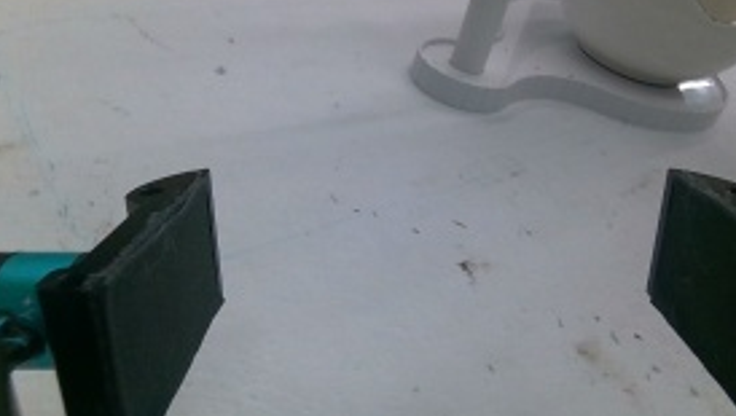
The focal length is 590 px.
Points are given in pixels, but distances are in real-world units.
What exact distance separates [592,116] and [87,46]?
27.5 cm

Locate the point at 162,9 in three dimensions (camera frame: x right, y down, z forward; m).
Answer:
(-0.113, -0.109, 0.321)

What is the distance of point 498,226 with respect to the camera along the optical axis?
0.792 feet

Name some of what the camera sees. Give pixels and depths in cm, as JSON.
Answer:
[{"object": "bowl", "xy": [662, 1], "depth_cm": 31.4}]

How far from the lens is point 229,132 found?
0.249 metres

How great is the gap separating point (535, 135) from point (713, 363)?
9.19 inches

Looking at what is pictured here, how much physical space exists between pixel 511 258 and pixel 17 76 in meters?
0.217

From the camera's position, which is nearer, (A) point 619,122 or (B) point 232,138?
(B) point 232,138

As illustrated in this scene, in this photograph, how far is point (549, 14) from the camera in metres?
0.430

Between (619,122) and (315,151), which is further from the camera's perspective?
(619,122)

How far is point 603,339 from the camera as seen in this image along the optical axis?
0.205m

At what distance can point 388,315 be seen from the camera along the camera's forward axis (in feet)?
0.632

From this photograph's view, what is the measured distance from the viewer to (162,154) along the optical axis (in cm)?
22.8

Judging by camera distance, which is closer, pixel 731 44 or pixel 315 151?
pixel 315 151

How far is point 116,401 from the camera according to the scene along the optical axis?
0.070m

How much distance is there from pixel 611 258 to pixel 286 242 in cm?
13.6

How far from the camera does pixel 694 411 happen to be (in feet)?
0.623

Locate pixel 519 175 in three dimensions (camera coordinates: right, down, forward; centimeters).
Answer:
(7.2, -1.5, 27.5)
